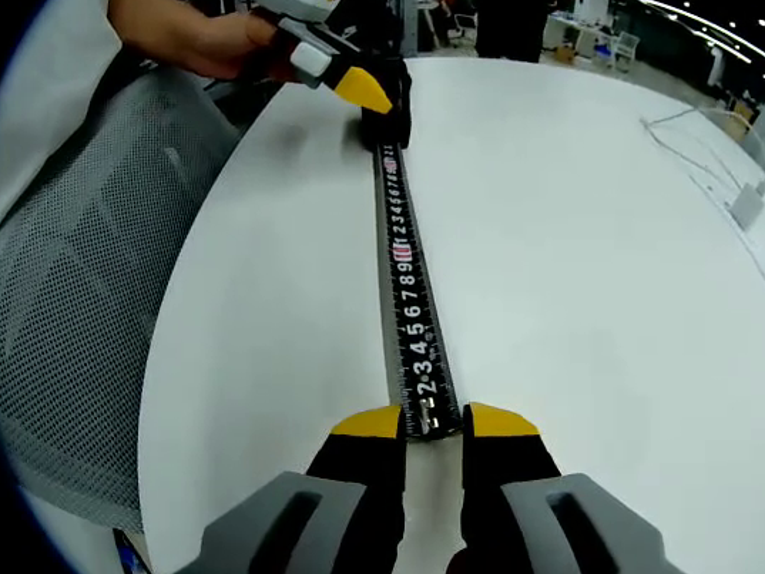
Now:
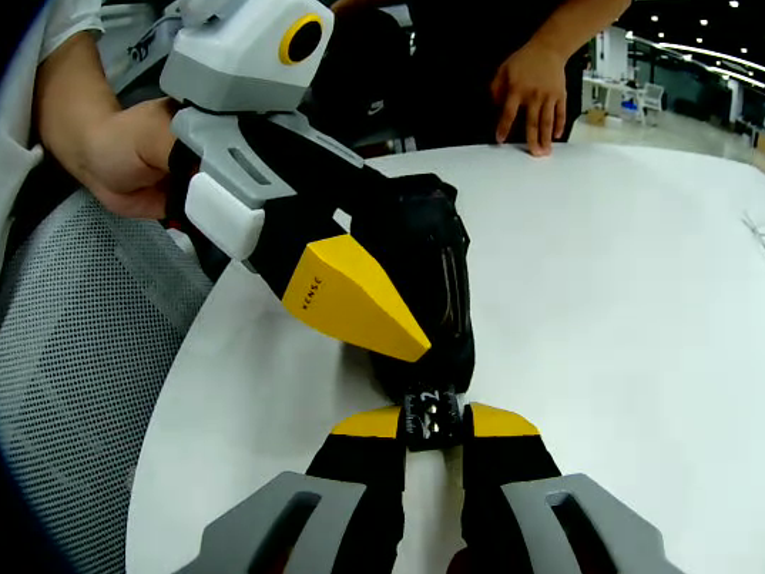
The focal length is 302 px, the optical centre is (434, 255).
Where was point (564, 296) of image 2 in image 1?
[473, 119]
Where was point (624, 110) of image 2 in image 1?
[596, 53]
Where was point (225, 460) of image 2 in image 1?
[273, 189]
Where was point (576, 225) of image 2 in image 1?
[491, 95]
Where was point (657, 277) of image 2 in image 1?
[539, 120]
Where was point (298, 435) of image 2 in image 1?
[322, 168]
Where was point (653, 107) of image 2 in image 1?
[625, 54]
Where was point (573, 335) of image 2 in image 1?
[474, 131]
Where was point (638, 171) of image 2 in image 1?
[557, 78]
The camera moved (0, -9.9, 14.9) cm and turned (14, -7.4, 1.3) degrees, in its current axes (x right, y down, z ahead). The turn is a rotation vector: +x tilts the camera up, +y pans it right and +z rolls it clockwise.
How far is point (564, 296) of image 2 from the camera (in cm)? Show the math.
In image 1: (473, 119)
Lens distortion: too large to triangulate
Depth ≈ 17.4 cm
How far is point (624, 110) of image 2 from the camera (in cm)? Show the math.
In image 1: (596, 53)
Lens distortion: too large to triangulate
Depth ≈ 337.2 cm
